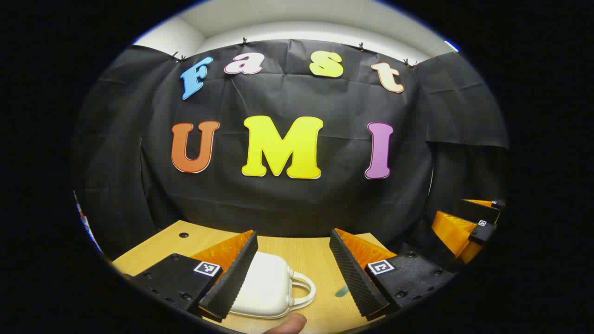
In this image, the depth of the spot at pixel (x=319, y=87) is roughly 58 centimetres.
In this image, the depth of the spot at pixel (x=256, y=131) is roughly 57 centimetres.
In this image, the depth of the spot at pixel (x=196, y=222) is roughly 57 centimetres.
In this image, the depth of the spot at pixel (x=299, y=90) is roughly 58 centimetres.
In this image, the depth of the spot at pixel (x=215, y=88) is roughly 56 centimetres.
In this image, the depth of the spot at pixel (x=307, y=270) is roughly 38 centimetres.
